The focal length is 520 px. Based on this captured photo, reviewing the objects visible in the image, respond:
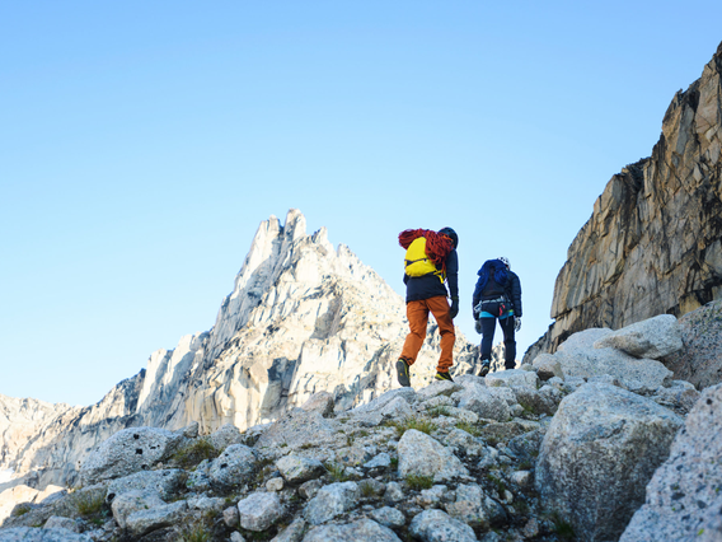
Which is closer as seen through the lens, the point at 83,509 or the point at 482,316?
the point at 83,509

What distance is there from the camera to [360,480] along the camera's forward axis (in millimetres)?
4611

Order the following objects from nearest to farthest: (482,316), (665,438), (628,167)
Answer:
(665,438), (482,316), (628,167)

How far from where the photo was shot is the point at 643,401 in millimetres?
4293

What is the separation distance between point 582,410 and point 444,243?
5.89 m

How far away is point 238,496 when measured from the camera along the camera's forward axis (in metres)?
4.73

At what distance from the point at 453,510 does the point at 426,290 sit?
232 inches

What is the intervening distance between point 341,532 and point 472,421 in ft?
9.56

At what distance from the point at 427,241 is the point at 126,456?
611 cm

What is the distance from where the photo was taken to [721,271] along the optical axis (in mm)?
17274

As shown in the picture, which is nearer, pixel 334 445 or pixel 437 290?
pixel 334 445

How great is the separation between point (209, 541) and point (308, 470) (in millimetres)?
971

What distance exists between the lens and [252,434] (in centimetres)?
724

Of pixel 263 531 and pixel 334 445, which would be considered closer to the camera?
pixel 263 531

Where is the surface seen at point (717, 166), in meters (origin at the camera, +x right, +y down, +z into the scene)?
(12.98, -3.81, 18.38)

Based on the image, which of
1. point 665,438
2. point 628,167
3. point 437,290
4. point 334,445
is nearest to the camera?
point 665,438

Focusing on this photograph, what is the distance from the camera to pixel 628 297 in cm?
2249

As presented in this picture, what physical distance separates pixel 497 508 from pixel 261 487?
2120 mm

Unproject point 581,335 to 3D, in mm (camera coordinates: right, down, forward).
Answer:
(5958, 1732, 13740)

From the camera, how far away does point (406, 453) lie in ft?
15.7

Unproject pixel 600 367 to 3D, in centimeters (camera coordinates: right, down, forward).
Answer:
(488, 195, 1035)

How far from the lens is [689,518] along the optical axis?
2.77 meters

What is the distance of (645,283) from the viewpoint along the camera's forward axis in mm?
21550
